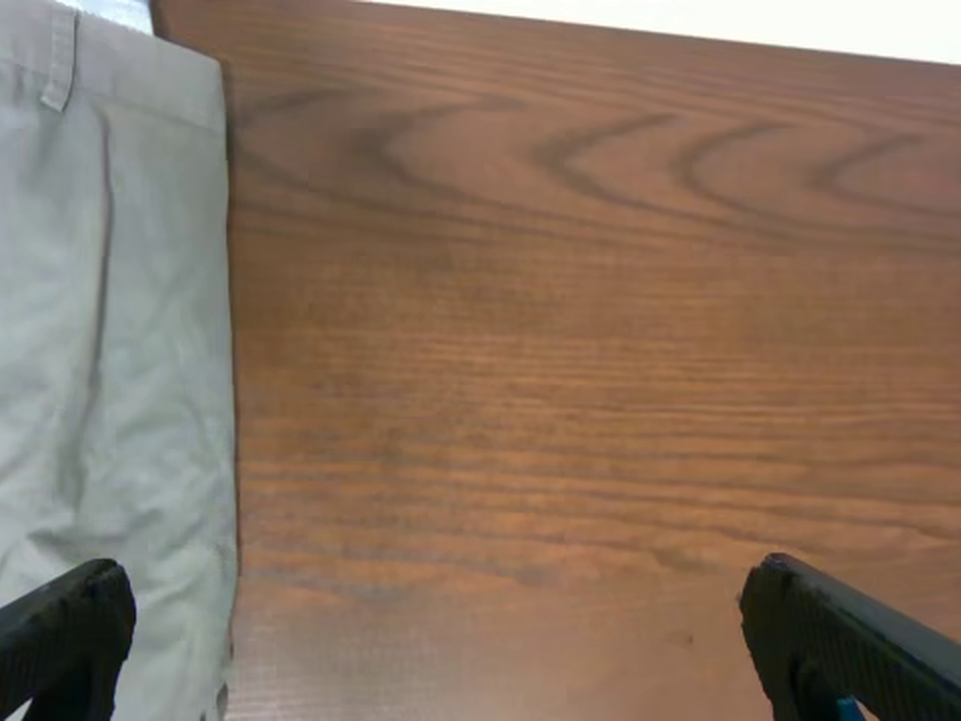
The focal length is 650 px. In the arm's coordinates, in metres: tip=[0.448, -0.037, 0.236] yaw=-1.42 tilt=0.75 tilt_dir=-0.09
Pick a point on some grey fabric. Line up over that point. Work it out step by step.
Grey fabric: pixel (17, 333)
Where the gripper would land: (333, 555)
Offset right in the picture ~ -0.143 m
Offset up in the picture ~ 0.092 m
Picture right, in the arm's axes = (cos(yaw), sin(yaw)) = (cos(-1.42), sin(-1.42)) = (0.150, -0.989)
Picture up, in the arm's axes = (-sin(yaw), cos(yaw)) = (0.989, 0.150)
Move = offset right * picture right + offset up * picture up = -0.143 * (0.150, -0.989) + 0.092 * (0.989, 0.150) = (0.070, 0.155) m
Goal = tip + move = (0.448, -0.037) + (0.070, 0.155) = (0.518, 0.118) m
Length of the move = sqrt(0.070**2 + 0.155**2) = 0.170 m
Lined up before moving (within 0.02 m)? 0.170 >= 0.02, so no
